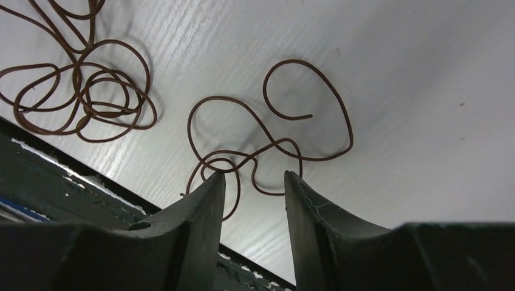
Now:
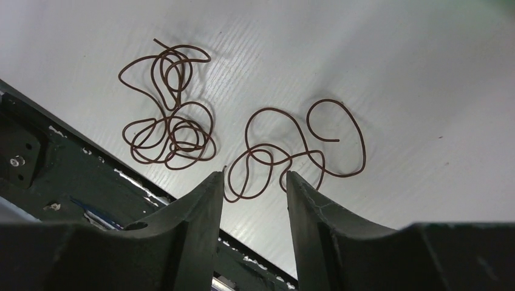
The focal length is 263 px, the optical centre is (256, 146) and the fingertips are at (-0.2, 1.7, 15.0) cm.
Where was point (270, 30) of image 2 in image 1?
out of view
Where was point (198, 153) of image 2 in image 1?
[132, 119]
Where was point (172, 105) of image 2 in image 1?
[78, 43]
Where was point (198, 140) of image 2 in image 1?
[127, 100]
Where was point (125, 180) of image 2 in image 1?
[31, 154]
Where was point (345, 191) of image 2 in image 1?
[329, 176]
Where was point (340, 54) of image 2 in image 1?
out of view
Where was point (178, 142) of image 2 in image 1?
[96, 103]
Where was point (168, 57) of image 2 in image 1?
out of view
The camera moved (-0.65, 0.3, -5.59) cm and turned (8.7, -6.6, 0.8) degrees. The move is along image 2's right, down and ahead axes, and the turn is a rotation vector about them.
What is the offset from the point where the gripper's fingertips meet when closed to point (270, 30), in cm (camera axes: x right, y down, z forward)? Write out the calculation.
Same point in image 1: out of view, so can't triangulate
Depth by eye ≈ 17.2 cm
Right of the camera = (x − centre x) × depth / focal length = (270 − 256) × 17.2 / 263 = 0.9 cm
Down from the camera = (y − centre y) × depth / focal length = (30 − 146) × 17.2 / 263 = -7.6 cm
From the fingertips = (right, down, depth) − fingertips = (0.9, -7.6, 17.2) − (-0.2, 1.7, 15.0) = (1.1, -9.3, 2.2) cm
Between the fingers? no
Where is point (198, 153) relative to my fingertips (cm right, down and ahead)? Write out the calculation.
Same point in image 1: (132, 119)
Lens distortion: small
With the camera's turn undone = (132, 119) rotated by (-8.7, 6.6, -0.8) degrees = (168, 161)
Parallax in x = 168 − 198 = -30 px
Pixels from centre = 168 − 256 = -88 px
Depth = (focal length × move right − pixels from centre × move ahead) / parallax = (263 × (-0.65) − (-88) × (-5.59)) / (-30) = (-170.95 − 491.92) / (-30) = -662.87 / (-30) = 22.1 cm
Right of the camera = (x − centre x) × depth / focal length = (198 − 256) × 22.1 / 263 = -4.9 cm
Down from the camera = (y − centre y) × depth / focal length = (153 − 146) × 22.1 / 263 = 0.6 cm
From the fingertips = (right, down, depth) − fingertips = (-4.9, 0.6, 22.1) − (-0.2, 1.7, 15.0) = (-4.7, -1.1, 7.1) cm
Between the fingers? no
